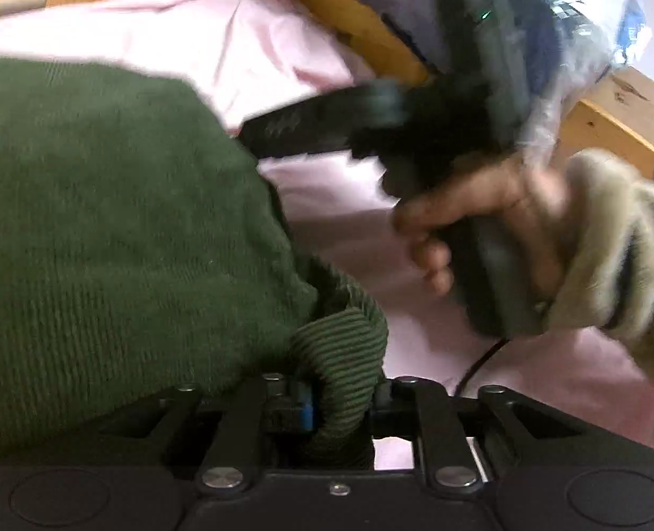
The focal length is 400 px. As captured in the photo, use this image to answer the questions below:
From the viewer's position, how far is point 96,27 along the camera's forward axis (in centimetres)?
35.7

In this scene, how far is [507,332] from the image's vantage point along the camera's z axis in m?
0.173

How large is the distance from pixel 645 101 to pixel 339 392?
1.460ft

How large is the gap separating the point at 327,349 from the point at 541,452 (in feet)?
0.228

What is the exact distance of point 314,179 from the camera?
316mm

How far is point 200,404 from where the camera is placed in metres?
0.091

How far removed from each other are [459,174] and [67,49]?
0.436m

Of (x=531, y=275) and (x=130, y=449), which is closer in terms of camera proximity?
(x=130, y=449)

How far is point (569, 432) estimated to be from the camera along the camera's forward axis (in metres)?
0.069

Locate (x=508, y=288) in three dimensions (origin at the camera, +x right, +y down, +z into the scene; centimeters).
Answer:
(8.4, 1.1, 17.1)

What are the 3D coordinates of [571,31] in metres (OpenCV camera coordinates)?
(0.207, -0.201, 0.248)

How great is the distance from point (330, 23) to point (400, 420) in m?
0.560

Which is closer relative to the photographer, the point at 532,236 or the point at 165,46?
the point at 532,236

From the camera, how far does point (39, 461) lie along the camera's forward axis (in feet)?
0.176

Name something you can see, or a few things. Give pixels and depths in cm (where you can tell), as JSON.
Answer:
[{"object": "dark green knitted sweater", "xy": [69, 230]}, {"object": "black cable", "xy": [479, 363]}, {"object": "pink bed sheet", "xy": [240, 39], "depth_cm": 36.8}]

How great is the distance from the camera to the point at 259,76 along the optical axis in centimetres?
35.0

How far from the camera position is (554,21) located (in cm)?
24.7

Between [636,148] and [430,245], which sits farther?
[636,148]
